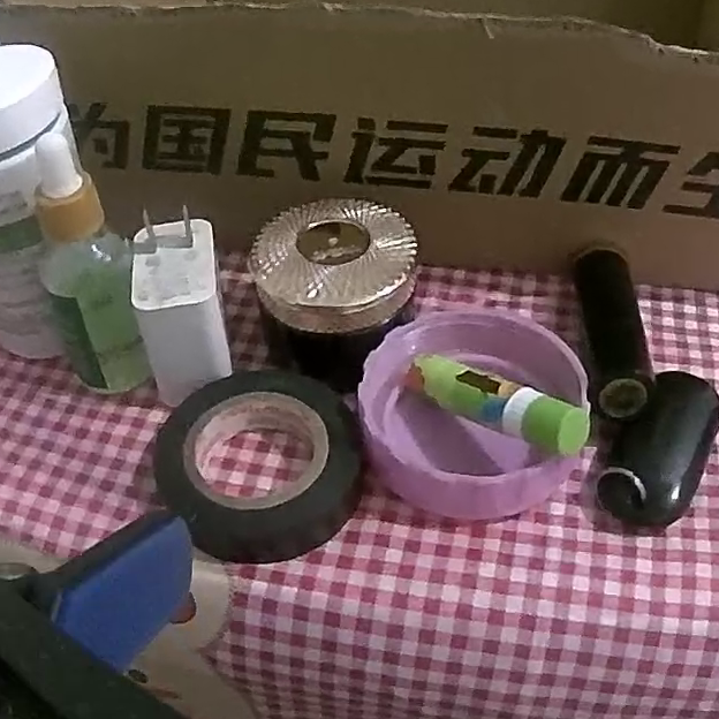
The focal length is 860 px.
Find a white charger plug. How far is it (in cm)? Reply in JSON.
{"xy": [180, 305], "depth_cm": 26.5}
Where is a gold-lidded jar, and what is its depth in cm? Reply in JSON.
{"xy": [335, 282], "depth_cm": 28.0}
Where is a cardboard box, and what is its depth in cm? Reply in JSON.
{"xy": [425, 166], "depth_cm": 31.8}
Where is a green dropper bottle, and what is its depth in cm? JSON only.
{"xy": [90, 296], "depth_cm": 26.6}
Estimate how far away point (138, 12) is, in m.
0.277
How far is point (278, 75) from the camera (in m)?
0.293
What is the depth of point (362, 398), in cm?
27.4
